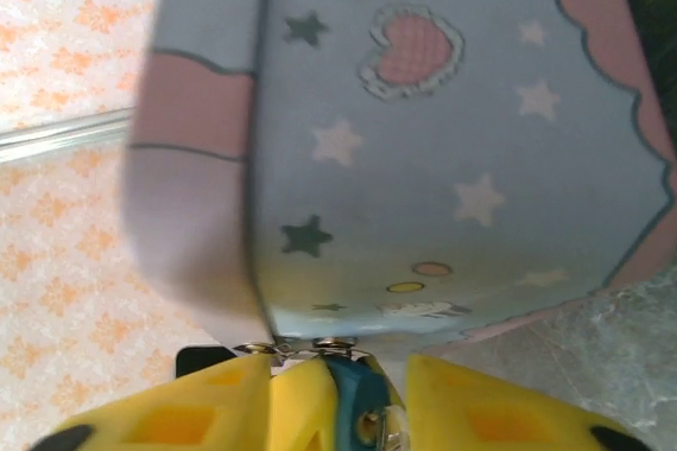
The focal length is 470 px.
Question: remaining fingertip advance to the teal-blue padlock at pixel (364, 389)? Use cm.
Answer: 1.0 cm.

